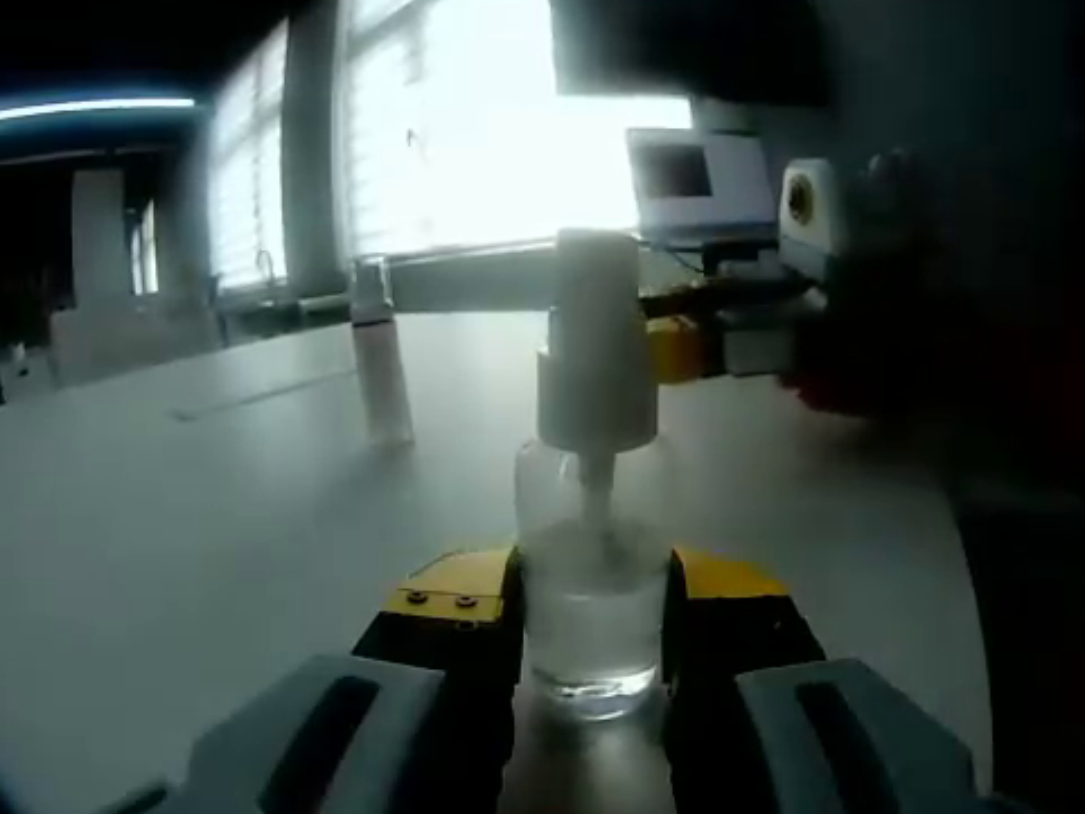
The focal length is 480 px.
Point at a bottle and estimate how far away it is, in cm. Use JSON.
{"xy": [592, 485], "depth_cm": 8.3}
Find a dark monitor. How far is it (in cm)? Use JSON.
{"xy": [691, 25], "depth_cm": 80.6}
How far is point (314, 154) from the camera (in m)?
2.061
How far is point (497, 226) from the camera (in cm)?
160.3
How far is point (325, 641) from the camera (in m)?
0.121
